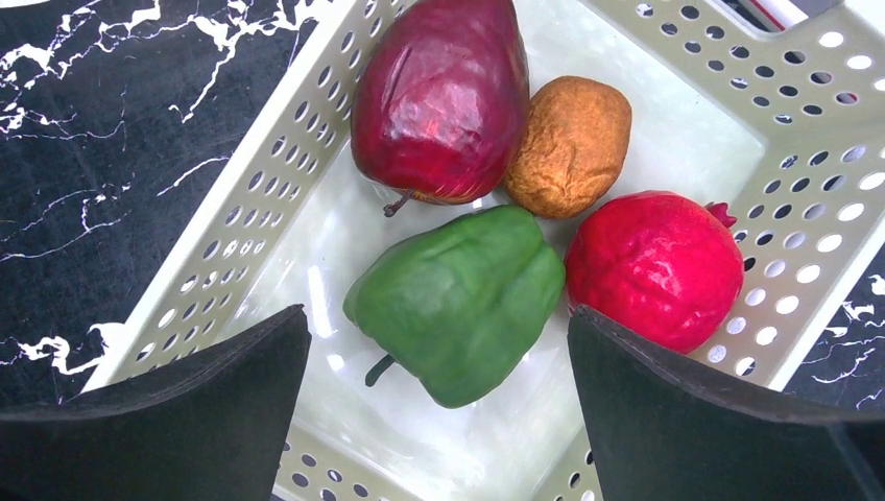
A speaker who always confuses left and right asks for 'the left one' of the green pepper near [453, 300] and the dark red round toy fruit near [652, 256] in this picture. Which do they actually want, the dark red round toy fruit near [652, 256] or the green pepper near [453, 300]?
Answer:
the dark red round toy fruit
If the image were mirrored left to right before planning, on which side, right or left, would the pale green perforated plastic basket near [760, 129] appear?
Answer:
left
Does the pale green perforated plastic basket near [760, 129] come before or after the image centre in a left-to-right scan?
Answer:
after
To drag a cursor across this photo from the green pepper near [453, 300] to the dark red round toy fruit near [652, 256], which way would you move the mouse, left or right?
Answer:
right
